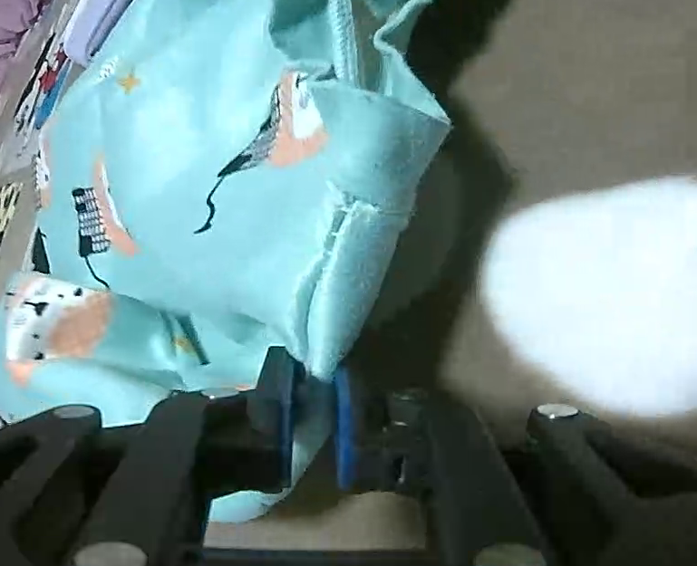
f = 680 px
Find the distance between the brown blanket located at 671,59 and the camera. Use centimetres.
14.6 centimetres
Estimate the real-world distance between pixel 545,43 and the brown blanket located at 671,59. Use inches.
1.6 inches
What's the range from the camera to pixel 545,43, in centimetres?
17.7 centimetres
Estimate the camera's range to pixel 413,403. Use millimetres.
112 millimetres
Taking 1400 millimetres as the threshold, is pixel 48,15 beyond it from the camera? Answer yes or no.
no
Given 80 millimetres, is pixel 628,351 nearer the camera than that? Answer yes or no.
no
